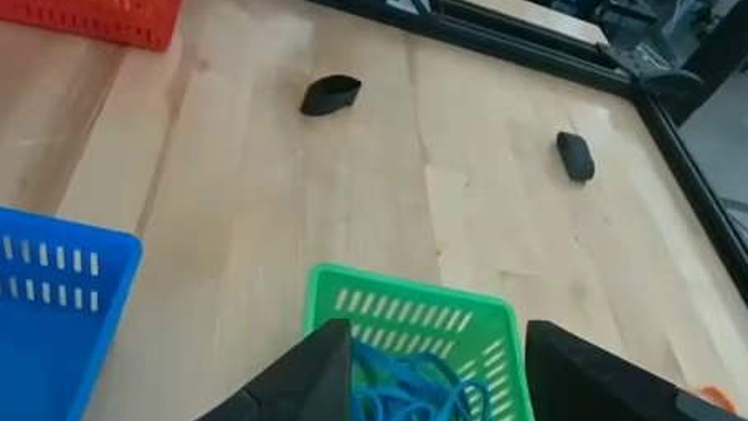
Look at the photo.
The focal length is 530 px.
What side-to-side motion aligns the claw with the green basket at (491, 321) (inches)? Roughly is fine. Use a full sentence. With respect to the gripper tips, the lateral displacement of the green basket at (491, 321) is 2 inches to the right.
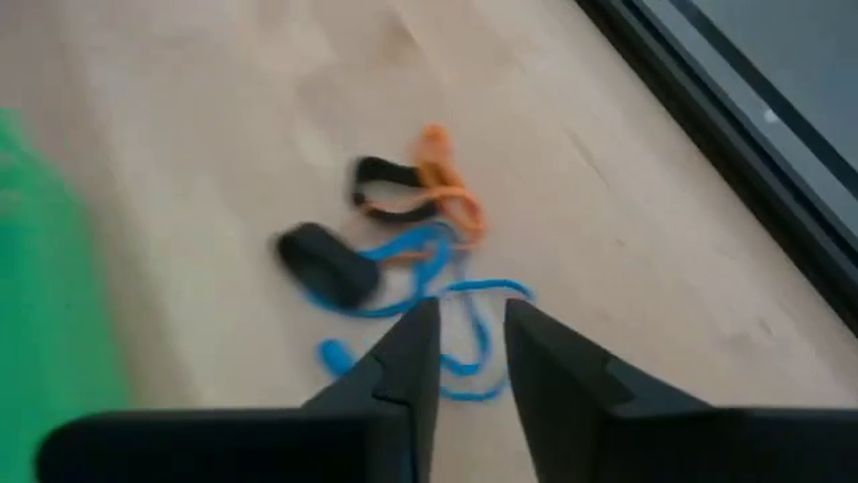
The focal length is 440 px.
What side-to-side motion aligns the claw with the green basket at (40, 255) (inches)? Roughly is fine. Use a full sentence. With respect to the gripper tips, the lateral displacement of the green basket at (40, 255) is 6 inches to the left.
